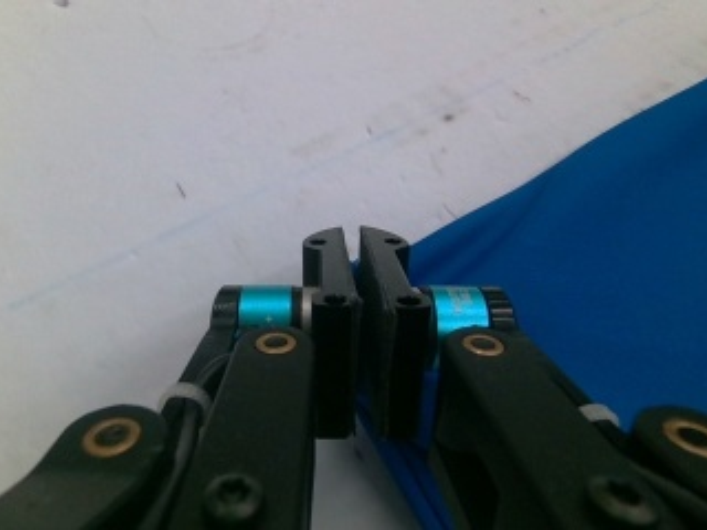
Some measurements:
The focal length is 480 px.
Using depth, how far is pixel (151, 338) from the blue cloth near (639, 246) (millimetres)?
142 mm
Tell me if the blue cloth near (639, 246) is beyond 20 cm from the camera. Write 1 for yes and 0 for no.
0
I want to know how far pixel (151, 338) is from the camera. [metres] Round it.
0.12 m
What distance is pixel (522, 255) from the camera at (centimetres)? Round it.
14 cm
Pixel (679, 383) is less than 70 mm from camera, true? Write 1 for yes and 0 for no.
0
